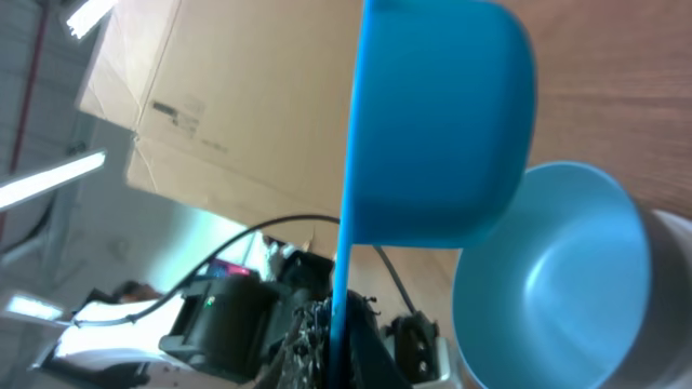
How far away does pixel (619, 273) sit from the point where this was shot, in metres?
0.249 m from the camera.

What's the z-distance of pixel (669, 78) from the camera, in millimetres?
305 mm or so.

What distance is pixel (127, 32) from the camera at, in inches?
Somewhere near 37.3 in.

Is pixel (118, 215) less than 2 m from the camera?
No.

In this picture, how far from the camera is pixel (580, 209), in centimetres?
It's about 27.0 cm away.

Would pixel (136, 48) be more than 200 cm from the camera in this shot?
No.

